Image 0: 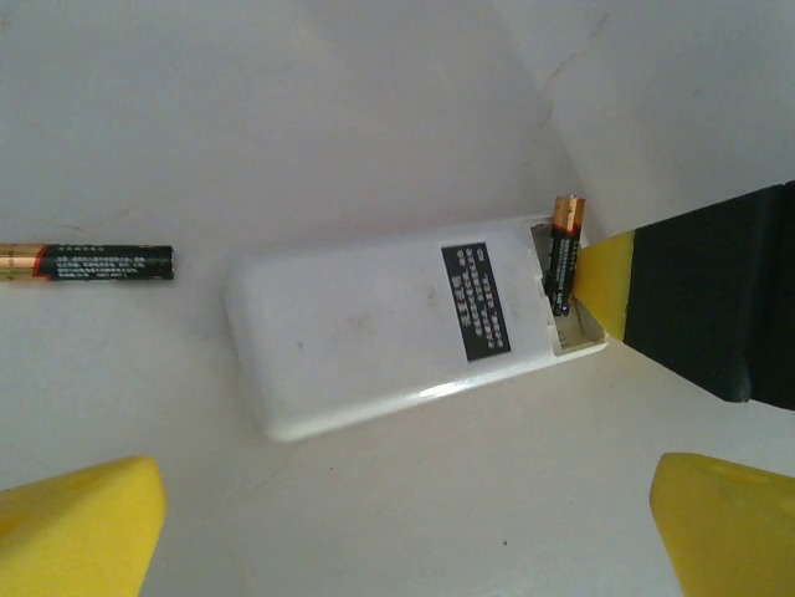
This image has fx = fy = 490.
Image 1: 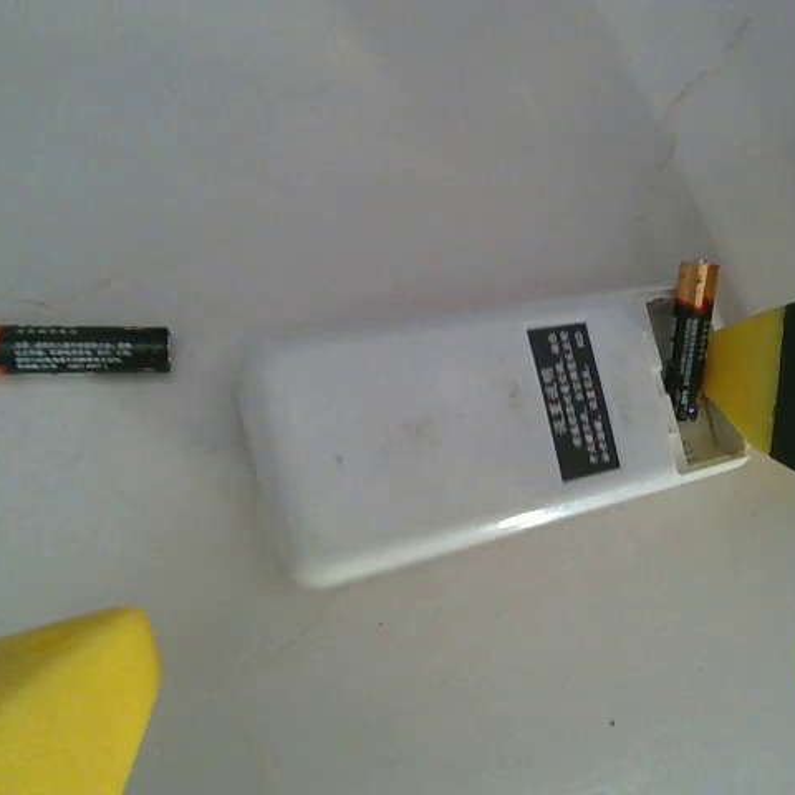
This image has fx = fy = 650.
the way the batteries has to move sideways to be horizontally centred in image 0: right.
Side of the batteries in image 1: left.
